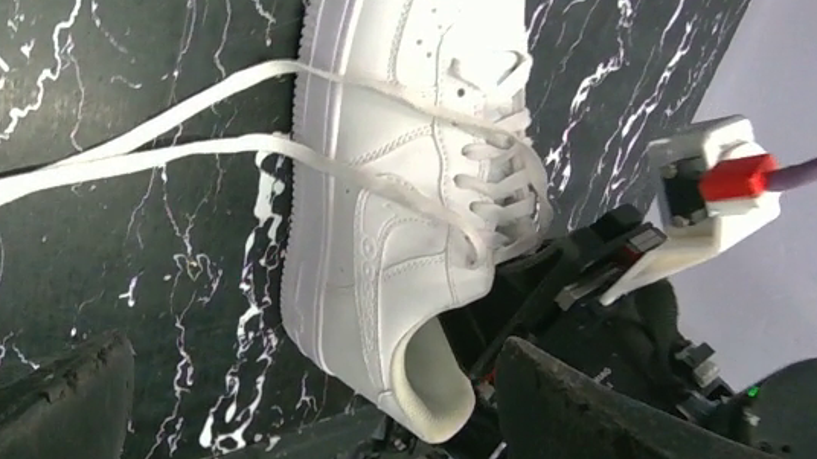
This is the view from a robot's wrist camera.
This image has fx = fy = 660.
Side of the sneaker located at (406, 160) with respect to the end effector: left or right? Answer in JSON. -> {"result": "right"}
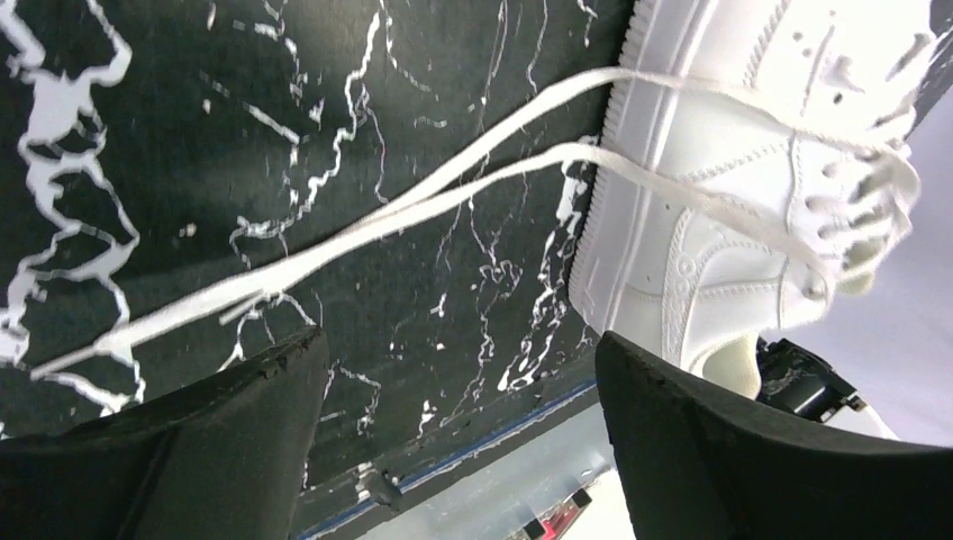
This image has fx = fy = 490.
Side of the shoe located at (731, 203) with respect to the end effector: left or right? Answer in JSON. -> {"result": "right"}
